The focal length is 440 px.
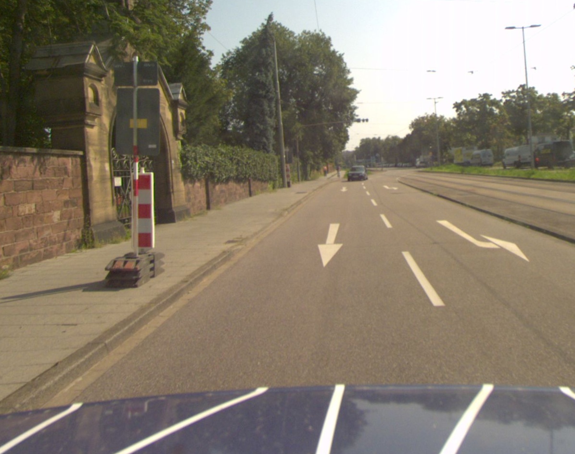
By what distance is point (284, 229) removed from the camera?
11.9 m

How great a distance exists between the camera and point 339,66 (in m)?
47.6

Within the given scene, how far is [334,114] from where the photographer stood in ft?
156

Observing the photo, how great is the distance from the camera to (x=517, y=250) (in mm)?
8104

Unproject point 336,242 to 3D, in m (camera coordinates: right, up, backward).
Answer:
(1.18, -0.33, -10.07)

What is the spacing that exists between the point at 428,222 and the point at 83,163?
8.81 m

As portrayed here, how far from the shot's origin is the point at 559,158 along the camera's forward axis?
3703cm

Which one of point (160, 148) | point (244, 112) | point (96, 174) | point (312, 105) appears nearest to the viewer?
point (96, 174)

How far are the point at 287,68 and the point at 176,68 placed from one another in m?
35.9

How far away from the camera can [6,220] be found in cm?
745

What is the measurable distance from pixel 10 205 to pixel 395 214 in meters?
10.9

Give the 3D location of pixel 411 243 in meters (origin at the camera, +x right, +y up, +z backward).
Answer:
(2.73, -0.35, -9.34)

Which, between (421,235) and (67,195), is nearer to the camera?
(67,195)

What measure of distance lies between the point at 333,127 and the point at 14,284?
45.8 m

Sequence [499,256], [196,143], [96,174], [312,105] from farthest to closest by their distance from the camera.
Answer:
[312,105]
[196,143]
[96,174]
[499,256]

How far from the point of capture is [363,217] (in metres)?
14.2

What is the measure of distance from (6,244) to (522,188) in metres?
21.4

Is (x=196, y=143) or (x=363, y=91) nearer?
(x=196, y=143)

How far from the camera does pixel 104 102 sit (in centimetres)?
992

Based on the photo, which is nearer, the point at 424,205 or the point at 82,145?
the point at 82,145

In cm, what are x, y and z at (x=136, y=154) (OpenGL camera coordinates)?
(-472, 240, -1465)

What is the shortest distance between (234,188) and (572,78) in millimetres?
31054

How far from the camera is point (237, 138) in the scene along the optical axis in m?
41.8
